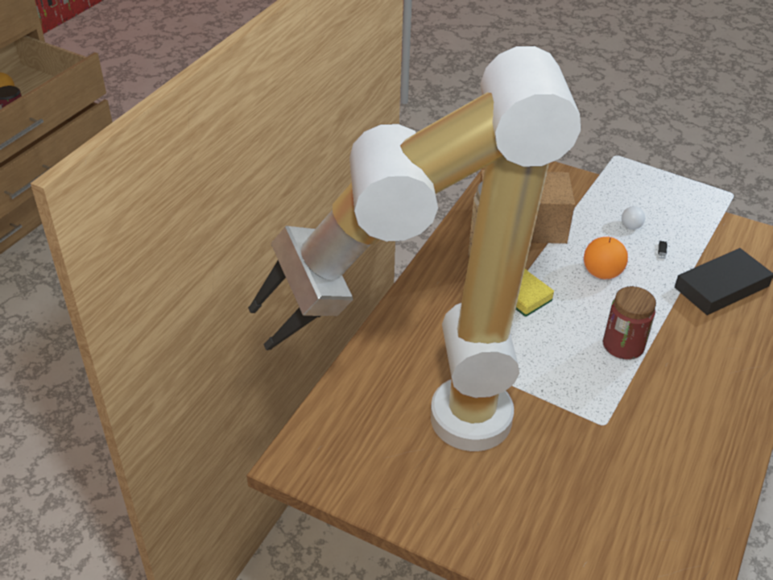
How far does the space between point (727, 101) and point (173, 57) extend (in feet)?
6.983

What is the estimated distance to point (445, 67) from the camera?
3.686m

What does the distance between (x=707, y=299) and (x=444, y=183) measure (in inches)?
27.78

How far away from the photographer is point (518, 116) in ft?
3.239

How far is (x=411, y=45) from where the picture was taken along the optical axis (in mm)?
3807

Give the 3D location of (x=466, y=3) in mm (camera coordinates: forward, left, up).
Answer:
(4086, -346, 1238)

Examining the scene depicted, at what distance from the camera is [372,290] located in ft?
7.322

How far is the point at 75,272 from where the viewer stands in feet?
3.982

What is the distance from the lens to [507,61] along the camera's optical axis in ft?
3.382

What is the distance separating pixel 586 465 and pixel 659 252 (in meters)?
0.504

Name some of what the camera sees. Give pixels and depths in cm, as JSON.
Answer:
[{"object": "box", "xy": [723, 281], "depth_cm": 159.2}, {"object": "jar", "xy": [630, 322], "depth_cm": 143.7}]

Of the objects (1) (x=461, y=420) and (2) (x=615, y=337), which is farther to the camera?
(2) (x=615, y=337)

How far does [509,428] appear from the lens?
53.90 inches

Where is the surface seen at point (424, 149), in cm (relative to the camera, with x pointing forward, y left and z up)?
(103.2, -4.2, 15.3)

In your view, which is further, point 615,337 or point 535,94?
point 615,337

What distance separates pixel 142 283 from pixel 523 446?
598 millimetres

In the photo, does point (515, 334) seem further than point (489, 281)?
Yes

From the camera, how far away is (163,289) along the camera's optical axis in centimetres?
141.5
